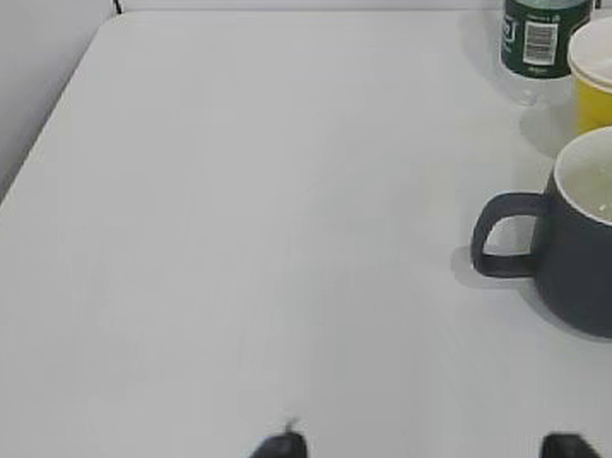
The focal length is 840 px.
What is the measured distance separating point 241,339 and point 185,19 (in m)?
0.350

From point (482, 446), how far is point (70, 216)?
0.299 m

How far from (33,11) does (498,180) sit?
0.352 metres

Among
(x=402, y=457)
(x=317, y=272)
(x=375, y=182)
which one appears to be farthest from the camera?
(x=375, y=182)

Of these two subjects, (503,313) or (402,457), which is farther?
(503,313)

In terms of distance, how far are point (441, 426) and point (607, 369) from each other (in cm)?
9.2

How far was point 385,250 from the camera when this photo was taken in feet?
1.622

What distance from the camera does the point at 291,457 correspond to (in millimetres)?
107

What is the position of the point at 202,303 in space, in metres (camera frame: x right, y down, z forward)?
(-0.058, 0.042, 0.481)

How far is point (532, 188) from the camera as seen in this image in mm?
520

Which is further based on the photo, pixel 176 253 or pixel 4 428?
pixel 176 253

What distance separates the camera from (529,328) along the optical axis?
43.9 centimetres

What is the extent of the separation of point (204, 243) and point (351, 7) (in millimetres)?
284

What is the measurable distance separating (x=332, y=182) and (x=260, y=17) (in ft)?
0.726

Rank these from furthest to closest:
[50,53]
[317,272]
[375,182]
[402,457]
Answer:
[50,53] > [375,182] > [317,272] > [402,457]

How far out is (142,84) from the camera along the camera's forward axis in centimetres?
64.8

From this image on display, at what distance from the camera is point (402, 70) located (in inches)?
24.84

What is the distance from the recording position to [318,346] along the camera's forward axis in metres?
0.447

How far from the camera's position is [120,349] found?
0.462m

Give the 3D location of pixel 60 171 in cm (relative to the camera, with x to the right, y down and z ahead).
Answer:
(-16.0, -3.7, 58.0)

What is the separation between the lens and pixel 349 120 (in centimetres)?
59.1

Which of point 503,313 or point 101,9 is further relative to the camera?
point 101,9

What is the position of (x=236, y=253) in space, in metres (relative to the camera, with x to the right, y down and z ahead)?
(-0.041, 0.015, 0.506)
